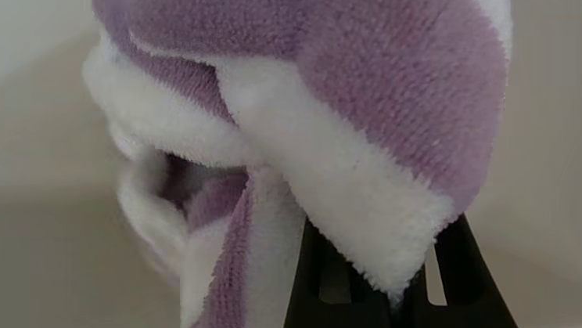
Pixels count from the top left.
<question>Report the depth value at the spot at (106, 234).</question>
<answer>about 277 millimetres</answer>
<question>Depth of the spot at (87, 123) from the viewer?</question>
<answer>about 297 millimetres</answer>
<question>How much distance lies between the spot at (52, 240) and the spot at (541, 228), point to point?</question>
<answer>about 267 millimetres</answer>
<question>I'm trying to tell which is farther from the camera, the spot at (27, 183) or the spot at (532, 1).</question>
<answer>the spot at (27, 183)</answer>
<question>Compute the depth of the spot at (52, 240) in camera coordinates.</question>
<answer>about 273 millimetres</answer>
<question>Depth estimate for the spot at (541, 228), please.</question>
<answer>about 278 millimetres</answer>
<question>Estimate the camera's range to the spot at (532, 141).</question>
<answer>about 275 millimetres</answer>
